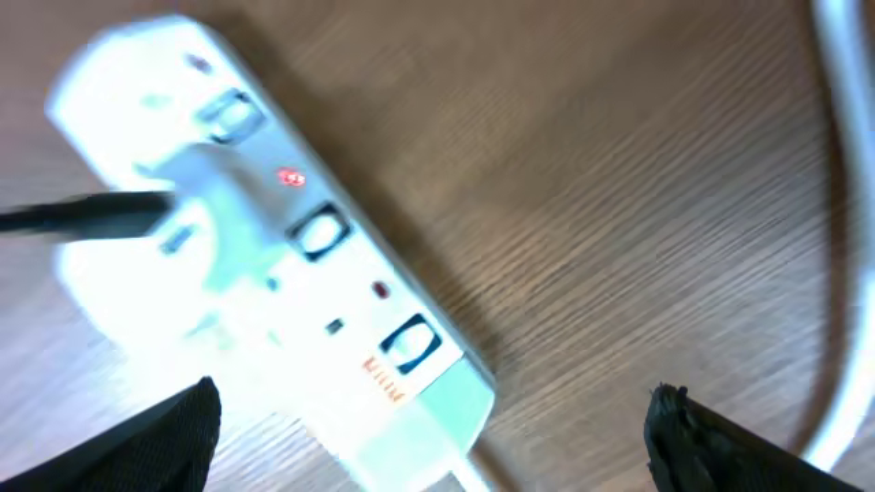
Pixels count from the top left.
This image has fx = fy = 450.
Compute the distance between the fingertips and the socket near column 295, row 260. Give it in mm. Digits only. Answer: 93
